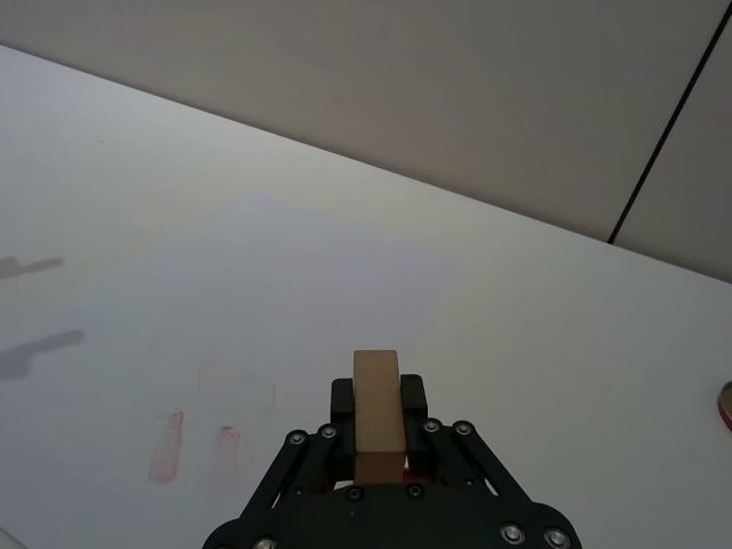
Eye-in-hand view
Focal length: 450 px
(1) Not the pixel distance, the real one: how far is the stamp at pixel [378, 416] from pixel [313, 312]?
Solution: 6.3 inches
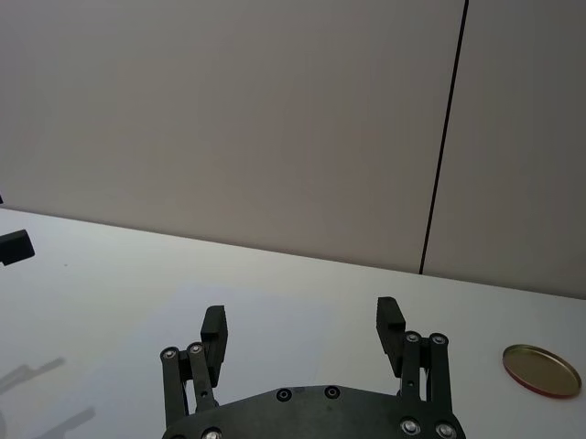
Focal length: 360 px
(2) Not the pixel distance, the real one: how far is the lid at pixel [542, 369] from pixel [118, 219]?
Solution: 25.8 inches
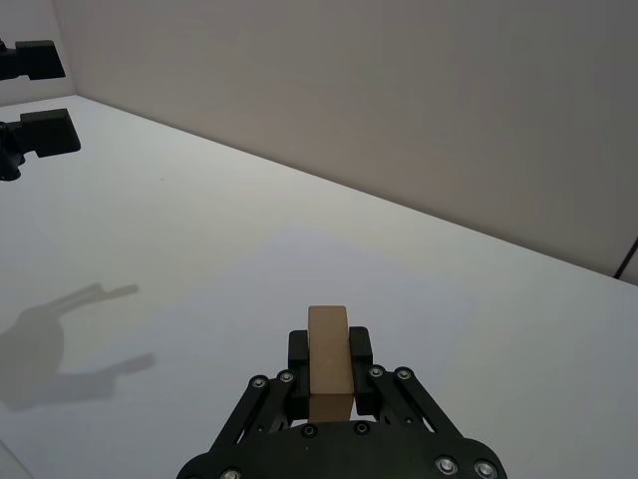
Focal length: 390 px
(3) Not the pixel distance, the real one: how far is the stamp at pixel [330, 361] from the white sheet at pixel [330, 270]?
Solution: 8.5 inches
